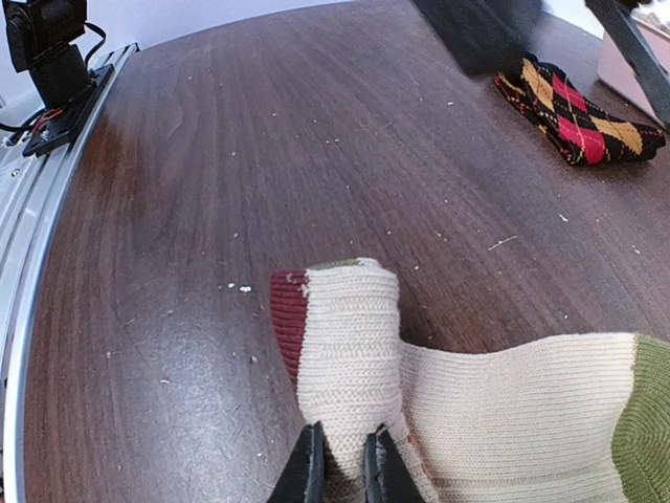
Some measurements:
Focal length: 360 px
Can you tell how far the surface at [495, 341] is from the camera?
12.4 cm
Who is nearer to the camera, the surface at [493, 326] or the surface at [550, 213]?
the surface at [493, 326]
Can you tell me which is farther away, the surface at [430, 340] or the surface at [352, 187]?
the surface at [352, 187]
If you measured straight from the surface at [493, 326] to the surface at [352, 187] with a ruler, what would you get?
9.8 cm
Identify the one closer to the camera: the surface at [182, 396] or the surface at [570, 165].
the surface at [182, 396]
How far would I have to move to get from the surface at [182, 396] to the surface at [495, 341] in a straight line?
12.0 cm
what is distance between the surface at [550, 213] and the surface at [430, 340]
9.9 cm
